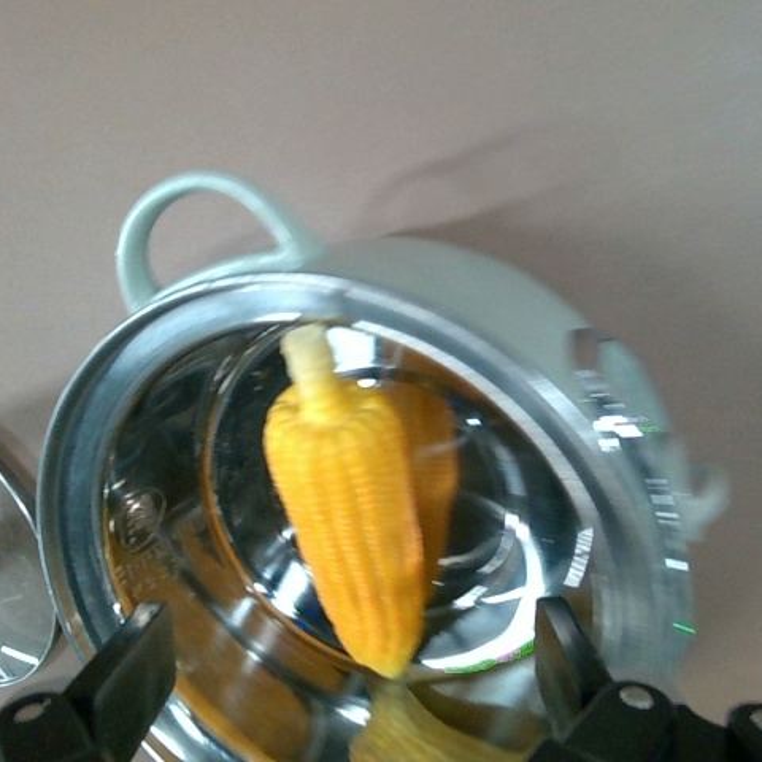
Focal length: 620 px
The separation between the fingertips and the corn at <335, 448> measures 70 mm.
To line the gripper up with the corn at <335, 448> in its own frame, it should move 11 mm left and 29 mm up.
